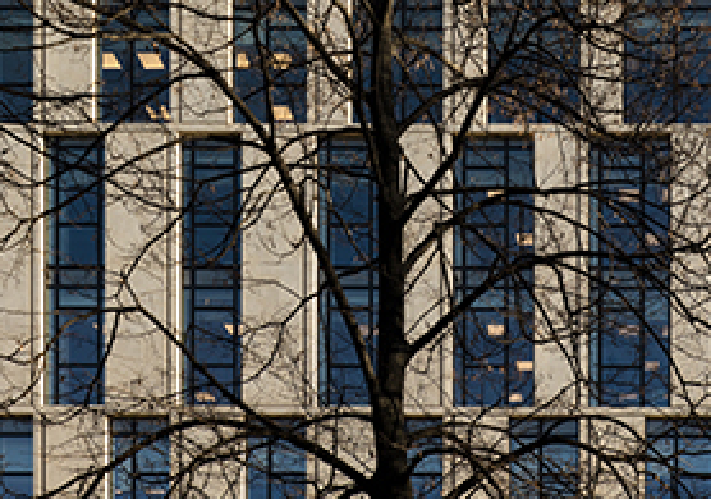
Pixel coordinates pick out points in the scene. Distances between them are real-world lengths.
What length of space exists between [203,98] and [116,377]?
678cm

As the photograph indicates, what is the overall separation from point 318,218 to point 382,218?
1781 cm

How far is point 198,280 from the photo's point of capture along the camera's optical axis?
3545 cm

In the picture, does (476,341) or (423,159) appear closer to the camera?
(476,341)

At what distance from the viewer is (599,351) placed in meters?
33.9

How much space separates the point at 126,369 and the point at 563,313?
1041 inches

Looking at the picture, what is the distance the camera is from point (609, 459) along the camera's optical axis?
9.31 m

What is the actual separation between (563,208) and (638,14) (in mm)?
17767

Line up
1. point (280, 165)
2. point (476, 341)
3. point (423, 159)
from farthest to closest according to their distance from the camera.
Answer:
point (423, 159)
point (476, 341)
point (280, 165)

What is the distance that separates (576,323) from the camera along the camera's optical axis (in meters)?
9.69

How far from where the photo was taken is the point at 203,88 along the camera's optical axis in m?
34.6

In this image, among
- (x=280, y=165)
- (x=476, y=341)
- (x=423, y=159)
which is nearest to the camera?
(x=280, y=165)

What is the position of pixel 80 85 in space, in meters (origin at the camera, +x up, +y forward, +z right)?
(3.67, 34.29, -6.08)

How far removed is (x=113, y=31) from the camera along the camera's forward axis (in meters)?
9.77

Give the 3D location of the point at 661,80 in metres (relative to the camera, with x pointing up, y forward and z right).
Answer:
(1.17, 10.27, 2.12)

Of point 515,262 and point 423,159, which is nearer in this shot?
point 515,262

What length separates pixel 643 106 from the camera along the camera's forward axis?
10.7 metres

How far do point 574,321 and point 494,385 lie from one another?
2273 centimetres

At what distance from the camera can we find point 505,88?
11.0 m

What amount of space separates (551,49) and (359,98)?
2374mm

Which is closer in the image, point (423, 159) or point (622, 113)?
point (622, 113)

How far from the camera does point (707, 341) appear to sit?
33.2 meters

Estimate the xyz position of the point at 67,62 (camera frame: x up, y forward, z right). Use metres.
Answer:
(4.36, 35.80, -6.64)
